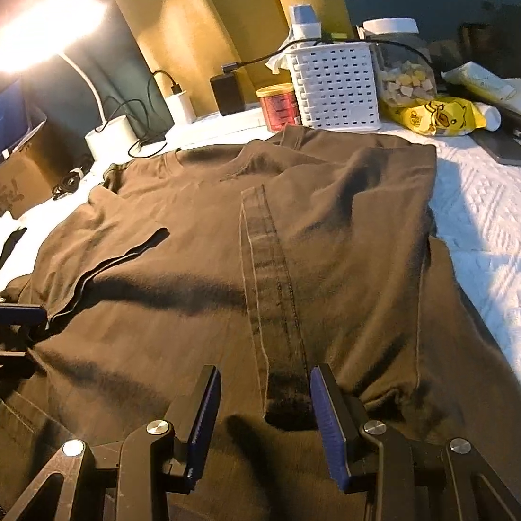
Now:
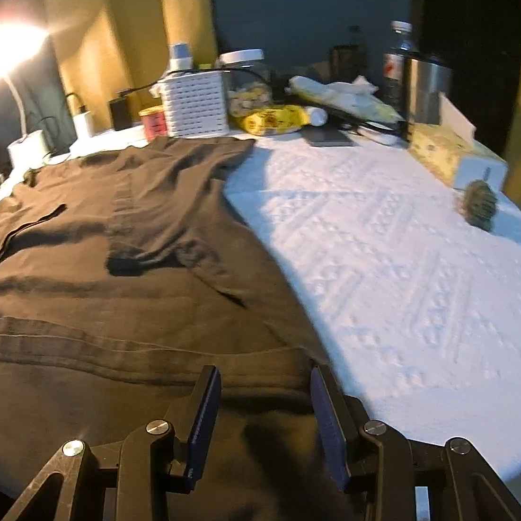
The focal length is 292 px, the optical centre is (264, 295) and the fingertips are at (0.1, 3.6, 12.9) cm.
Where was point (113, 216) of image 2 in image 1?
[251, 273]
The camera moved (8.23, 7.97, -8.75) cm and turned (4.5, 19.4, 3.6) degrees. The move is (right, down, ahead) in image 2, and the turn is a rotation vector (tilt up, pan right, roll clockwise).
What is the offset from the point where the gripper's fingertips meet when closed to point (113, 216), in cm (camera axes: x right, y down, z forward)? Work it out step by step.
Match in image 1: (251, 273)
Lens distortion: too large to triangulate
Estimated depth ≈ 25.2 cm
Right of the camera ≈ -14.9 cm
Down from the camera ≈ -7.7 cm
Offset = (right, down, depth) − fingertips = (-14.9, -7.7, 25.2) − (0.1, 3.6, 12.9) = (-15.0, -11.3, 12.3) cm
Between the fingers? no
